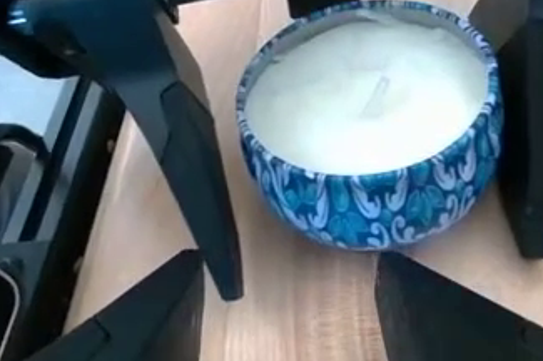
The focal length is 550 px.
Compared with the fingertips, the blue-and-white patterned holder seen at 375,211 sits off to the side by 1.7cm to the right.
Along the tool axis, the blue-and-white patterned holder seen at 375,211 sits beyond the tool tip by 1.1cm.
